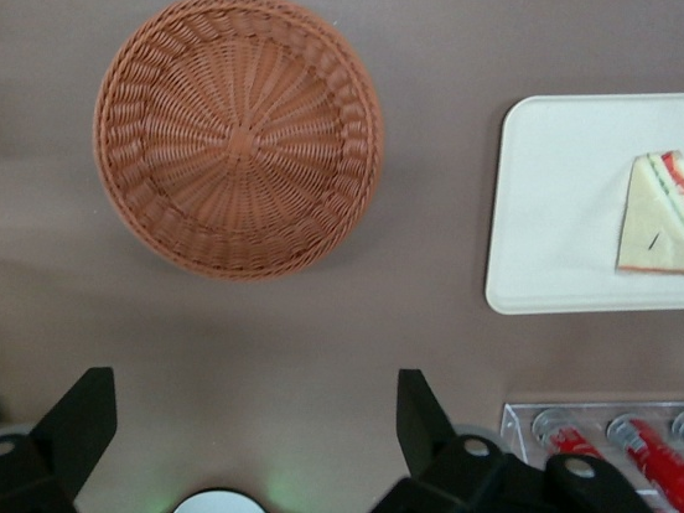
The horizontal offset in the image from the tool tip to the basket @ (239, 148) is 4.7 centimeters left.
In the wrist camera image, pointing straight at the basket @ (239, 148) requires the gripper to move up.
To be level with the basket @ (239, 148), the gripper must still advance 38.2 centimeters.
